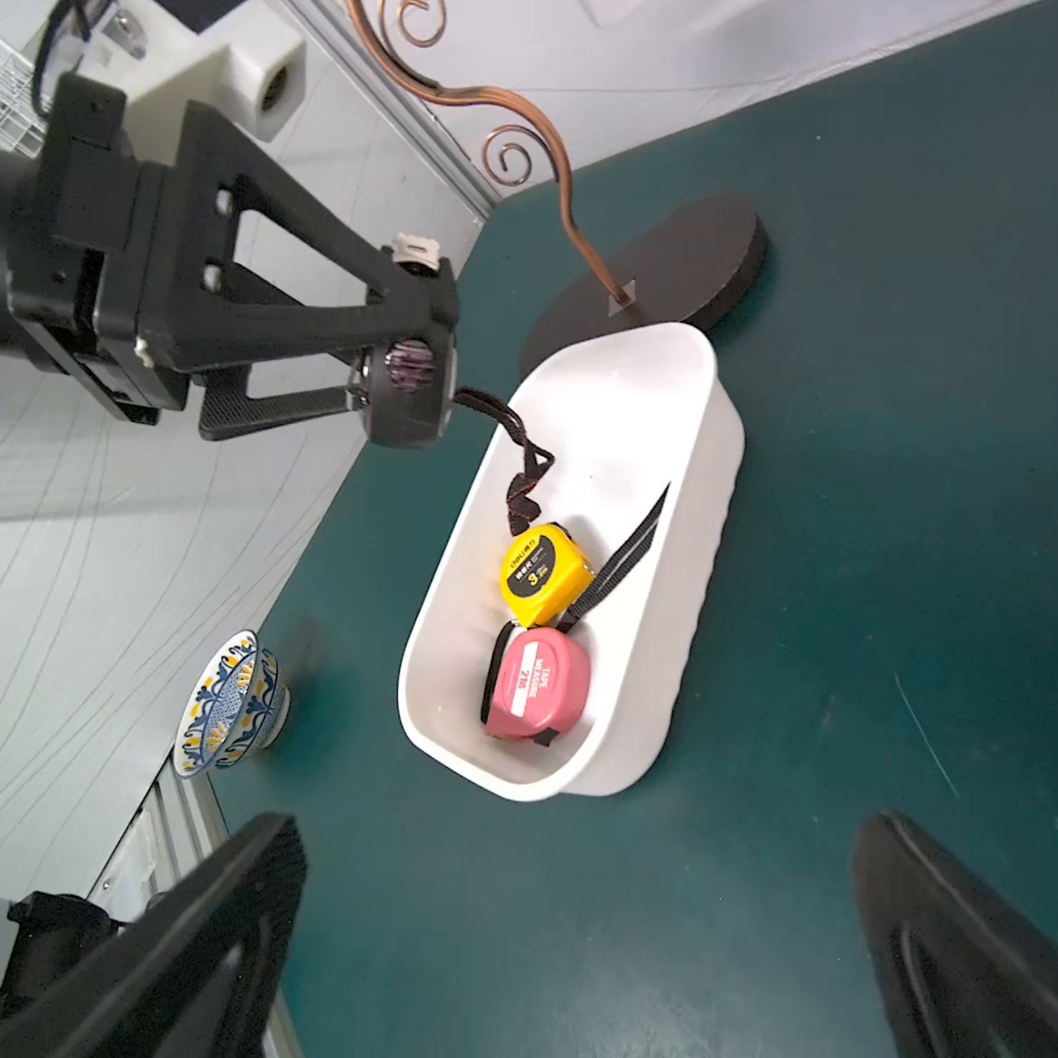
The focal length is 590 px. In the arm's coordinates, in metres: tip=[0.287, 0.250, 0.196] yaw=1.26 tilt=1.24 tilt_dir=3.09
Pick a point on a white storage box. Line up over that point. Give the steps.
White storage box: at (625, 406)
Where the gripper would land: (875, 961)
Gap right in the image ≈ -0.064 m
Gap up in the image ≈ 0.299 m
Image right, in the arm's axes = (cos(yaw), sin(yaw)) = (cos(1.26), sin(1.26)) = (0.306, 0.952)
Image up, in the arm's axes = (-sin(yaw), cos(yaw)) = (-0.952, 0.306)
Move = gap right · image right + gap up · image up = -0.064 · (0.306, 0.952) + 0.299 · (-0.952, 0.306) = (-0.304, 0.031) m
Goal = tip + move = (0.287, 0.250) + (-0.304, 0.031) = (-0.017, 0.281) m
Length of the move = √((-0.304)² + 0.031²) = 0.306 m
Already lined up (within 0.02 m)? 0.306 ≥ 0.02, so no
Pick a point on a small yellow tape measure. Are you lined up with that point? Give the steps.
Small yellow tape measure: at (548, 575)
Where the gripper would land: (875, 961)
Gap right in the image ≈ -0.124 m
Gap up in the image ≈ 0.185 m
Image right, in the arm's axes = (cos(yaw), sin(yaw)) = (cos(1.26), sin(1.26)) = (0.306, 0.952)
Image up, in the arm's axes = (-sin(yaw), cos(yaw)) = (-0.952, 0.306)
Move = gap right · image right + gap up · image up = -0.124 · (0.306, 0.952) + 0.185 · (-0.952, 0.306) = (-0.214, -0.061) m
Goal = tip + move = (0.287, 0.250) + (-0.214, -0.061) = (0.073, 0.189) m
Length of the move = √((-0.214)² + (-0.061)²) = 0.223 m
Lined up (within 0.02 m)? 0.223 ≥ 0.02, so no
